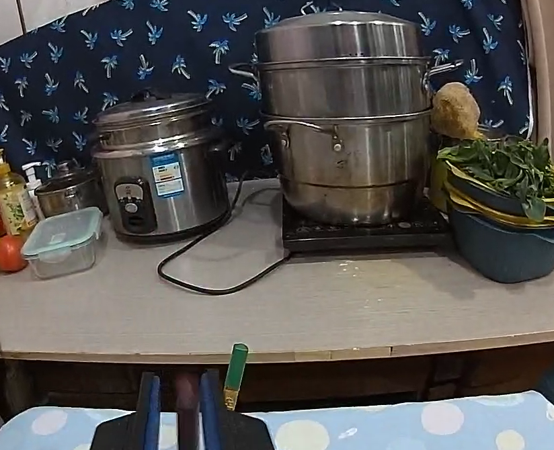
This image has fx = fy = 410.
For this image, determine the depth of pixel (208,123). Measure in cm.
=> I'd say 76.6 cm.
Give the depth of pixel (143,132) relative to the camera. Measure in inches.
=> I'd estimate 27.1 in.
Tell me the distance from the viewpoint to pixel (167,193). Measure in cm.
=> About 71.8 cm from the camera.
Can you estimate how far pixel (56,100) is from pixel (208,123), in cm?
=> Somewhere around 48.3 cm.
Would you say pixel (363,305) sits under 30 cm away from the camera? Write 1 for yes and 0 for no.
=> 0
